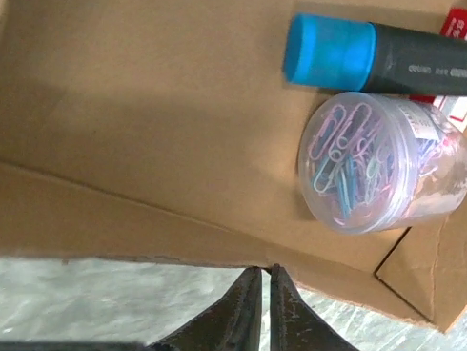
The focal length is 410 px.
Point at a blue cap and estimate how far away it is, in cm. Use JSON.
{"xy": [330, 43], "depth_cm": 15.5}
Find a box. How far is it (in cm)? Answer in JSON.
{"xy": [113, 117], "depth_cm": 14.5}
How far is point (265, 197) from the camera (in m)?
0.20
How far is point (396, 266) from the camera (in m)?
0.26
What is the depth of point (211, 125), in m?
0.17
